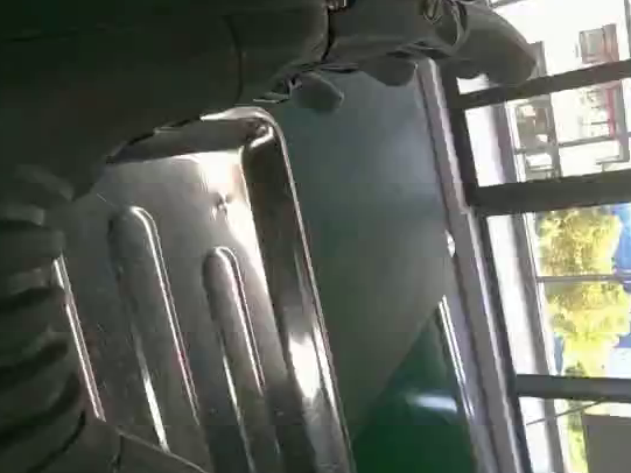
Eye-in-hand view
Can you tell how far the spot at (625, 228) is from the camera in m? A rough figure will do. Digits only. 2.2
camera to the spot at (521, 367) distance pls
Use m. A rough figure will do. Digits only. 2.6
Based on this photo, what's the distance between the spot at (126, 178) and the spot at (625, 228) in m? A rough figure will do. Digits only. 2.5
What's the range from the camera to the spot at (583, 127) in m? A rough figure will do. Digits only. 2.3
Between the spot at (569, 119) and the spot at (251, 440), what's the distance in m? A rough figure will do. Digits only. 2.5
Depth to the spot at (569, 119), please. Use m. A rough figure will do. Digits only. 2.3
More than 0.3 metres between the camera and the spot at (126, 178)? No.
